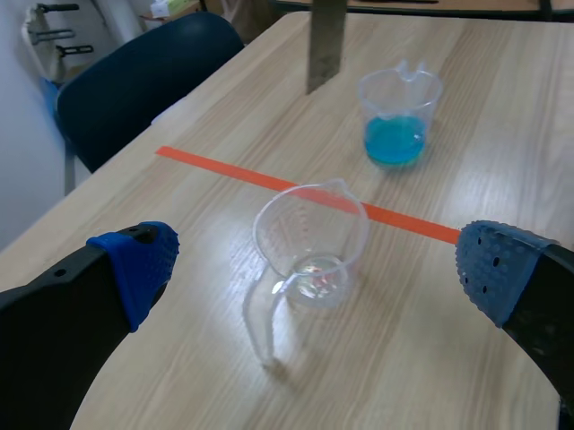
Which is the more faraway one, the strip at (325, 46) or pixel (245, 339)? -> Pixel (245, 339).
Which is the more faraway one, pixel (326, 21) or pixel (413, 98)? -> Pixel (413, 98).
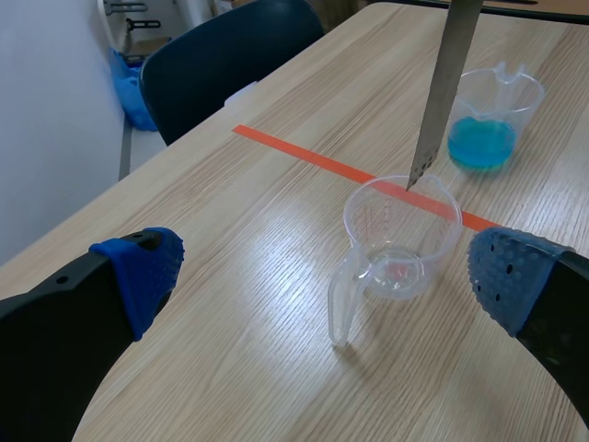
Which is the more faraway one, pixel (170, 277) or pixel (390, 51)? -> Pixel (390, 51).
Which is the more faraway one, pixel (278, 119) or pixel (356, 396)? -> Pixel (278, 119).
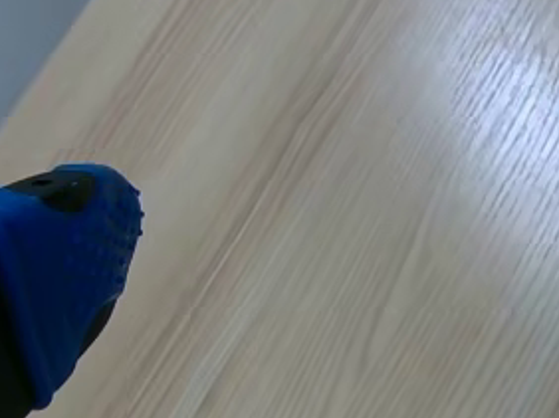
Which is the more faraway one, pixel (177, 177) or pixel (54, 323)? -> Pixel (177, 177).
